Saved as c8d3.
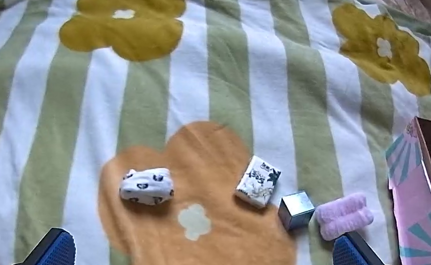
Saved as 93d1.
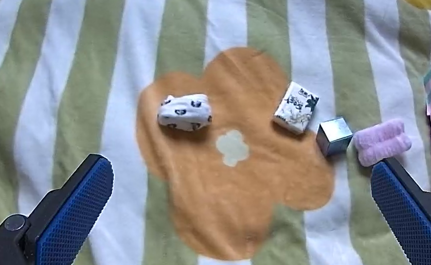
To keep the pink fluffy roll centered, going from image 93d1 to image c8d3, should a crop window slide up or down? down
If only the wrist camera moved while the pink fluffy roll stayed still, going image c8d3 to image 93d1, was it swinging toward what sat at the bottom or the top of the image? the bottom
